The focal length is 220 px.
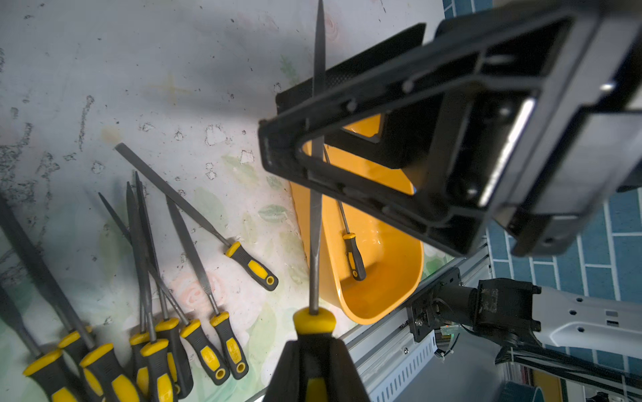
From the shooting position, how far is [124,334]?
0.174m

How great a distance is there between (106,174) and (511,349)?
86.3 cm

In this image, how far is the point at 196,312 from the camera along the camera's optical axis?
202 mm

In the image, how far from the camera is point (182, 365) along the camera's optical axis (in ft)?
0.601

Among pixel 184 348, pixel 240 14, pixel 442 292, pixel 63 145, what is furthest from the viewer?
pixel 442 292

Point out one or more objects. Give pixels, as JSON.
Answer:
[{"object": "black-and-yellow rubber handle", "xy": [314, 323]}]

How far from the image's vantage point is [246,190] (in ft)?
0.778

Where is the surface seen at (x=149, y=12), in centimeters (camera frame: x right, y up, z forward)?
(-14.5, 16.3, 19.7)

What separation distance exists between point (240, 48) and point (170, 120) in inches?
4.34

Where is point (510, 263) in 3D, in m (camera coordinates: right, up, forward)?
(0.512, -0.127, 0.589)

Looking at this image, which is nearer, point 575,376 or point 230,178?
point 230,178

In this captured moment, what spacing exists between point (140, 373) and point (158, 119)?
0.190 metres

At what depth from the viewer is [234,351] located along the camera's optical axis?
20.6 cm

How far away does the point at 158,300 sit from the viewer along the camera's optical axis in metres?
0.187

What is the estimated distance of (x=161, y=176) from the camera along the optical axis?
7.63 inches

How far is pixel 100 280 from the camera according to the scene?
16.7 cm

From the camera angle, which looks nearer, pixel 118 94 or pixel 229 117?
pixel 118 94

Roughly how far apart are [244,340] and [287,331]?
0.159ft
